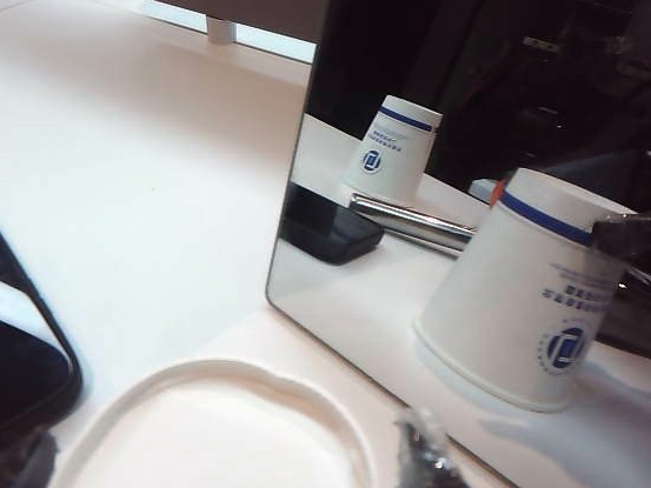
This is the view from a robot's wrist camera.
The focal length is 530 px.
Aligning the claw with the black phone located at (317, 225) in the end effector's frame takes 2.1cm to the right and 2.8cm down.
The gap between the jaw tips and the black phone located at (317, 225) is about 12.1cm.
